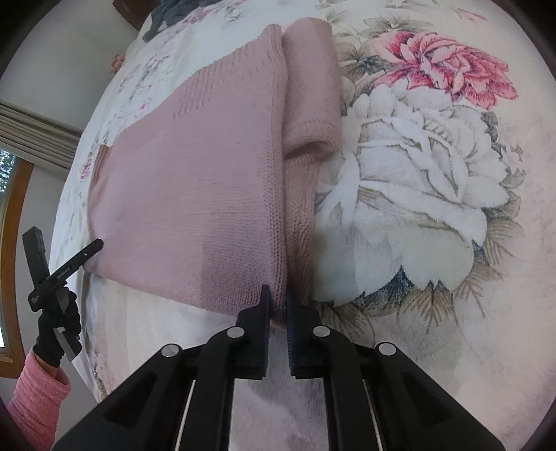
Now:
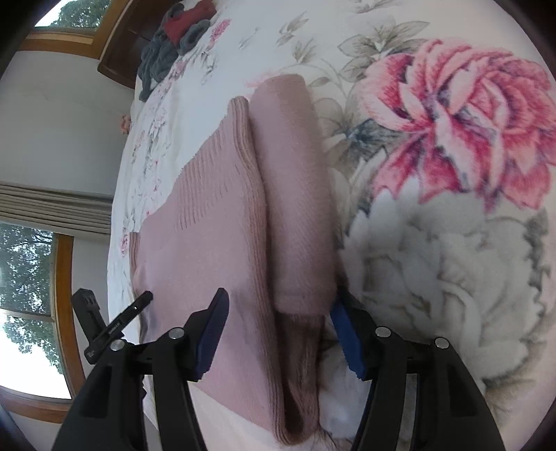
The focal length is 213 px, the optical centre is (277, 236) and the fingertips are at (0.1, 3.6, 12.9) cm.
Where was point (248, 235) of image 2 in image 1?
[272, 93]
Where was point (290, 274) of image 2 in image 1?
[307, 114]
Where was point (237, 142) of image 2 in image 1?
[273, 44]
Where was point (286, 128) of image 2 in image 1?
[317, 44]
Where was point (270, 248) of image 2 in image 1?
[287, 107]
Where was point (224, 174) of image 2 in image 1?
[249, 68]
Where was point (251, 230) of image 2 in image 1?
[276, 90]
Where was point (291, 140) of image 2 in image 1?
[320, 49]
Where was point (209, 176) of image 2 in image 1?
[228, 73]
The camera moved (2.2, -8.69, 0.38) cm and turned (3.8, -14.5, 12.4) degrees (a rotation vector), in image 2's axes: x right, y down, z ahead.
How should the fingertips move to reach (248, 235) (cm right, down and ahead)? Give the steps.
Match in image 1: (272, 93)
Lens distortion: too large to triangulate
Depth by eye ≈ 11.8 cm
Right of the camera = (x - centre x) × depth / focal length = (248 - 277) × 11.8 / 213 = -1.6 cm
Down from the camera = (y - centre y) × depth / focal length = (235 - 236) × 11.8 / 213 = -0.1 cm
From the fingertips = (right, down, depth) - fingertips = (-1.6, -0.1, 11.8) - (0.1, 3.6, 12.9) = (-1.7, -3.7, -1.1) cm
Between the fingers? no
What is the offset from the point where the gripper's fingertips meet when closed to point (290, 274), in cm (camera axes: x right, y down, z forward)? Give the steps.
Match in image 1: (307, 114)
Lens distortion: too large to triangulate
Depth by eye ≈ 10.3 cm
Right of the camera = (x - centre x) × depth / focal length = (290 - 277) × 10.3 / 213 = 0.6 cm
Down from the camera = (y - centre y) × depth / focal length = (274 - 236) × 10.3 / 213 = 1.8 cm
From the fingertips = (right, down, depth) - fingertips = (0.6, 1.8, 10.3) - (0.1, 3.6, 12.9) = (0.5, -1.8, -2.6) cm
Between the fingers? no
